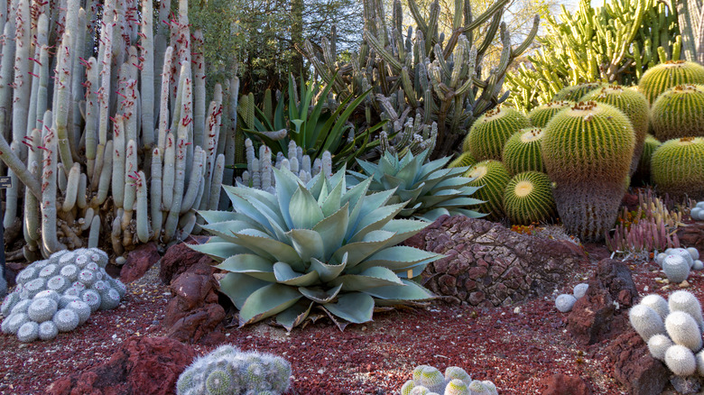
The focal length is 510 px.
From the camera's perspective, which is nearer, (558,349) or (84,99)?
(558,349)

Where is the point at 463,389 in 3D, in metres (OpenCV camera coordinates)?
(0.34, 0.58, 1.54)

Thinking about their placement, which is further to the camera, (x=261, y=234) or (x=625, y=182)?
(x=625, y=182)

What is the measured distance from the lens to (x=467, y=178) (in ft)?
15.3

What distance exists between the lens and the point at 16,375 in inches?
86.4

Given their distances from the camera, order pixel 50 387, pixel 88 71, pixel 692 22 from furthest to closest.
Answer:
pixel 692 22, pixel 88 71, pixel 50 387

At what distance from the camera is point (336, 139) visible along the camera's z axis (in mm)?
5949

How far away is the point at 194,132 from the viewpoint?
4195 mm

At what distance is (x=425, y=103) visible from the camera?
21.7 feet

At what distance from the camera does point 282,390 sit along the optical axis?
178 cm

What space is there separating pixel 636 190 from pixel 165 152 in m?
4.62

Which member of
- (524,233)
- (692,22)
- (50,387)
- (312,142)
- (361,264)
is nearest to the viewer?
(50,387)

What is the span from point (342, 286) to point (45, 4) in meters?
3.31

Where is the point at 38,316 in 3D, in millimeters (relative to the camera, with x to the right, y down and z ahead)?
(-1611, 614, 2600)

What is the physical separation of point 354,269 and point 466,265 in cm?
74

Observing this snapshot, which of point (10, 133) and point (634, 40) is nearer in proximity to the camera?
point (10, 133)

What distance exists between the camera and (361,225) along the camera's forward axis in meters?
2.92

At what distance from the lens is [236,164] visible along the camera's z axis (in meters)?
4.86

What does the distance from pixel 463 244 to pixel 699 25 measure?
807cm

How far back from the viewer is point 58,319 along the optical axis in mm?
2600

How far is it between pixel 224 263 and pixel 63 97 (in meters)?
1.93

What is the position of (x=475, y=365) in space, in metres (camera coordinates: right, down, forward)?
(0.54, 0.74, 2.21)

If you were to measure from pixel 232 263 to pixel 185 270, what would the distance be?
737 millimetres
